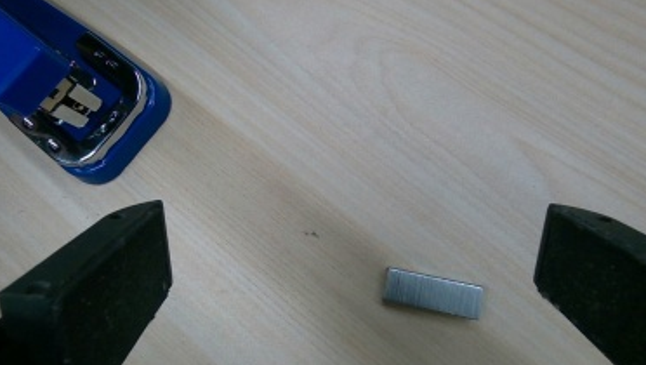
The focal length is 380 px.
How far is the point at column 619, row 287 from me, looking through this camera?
~7.0 cm

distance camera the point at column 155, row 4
~19.2 cm

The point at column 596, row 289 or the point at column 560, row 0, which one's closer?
the point at column 596, row 289

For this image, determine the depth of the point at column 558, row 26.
~17.0 cm

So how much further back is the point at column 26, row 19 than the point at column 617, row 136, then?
~2.6 cm

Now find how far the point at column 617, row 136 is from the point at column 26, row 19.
~27.7 cm

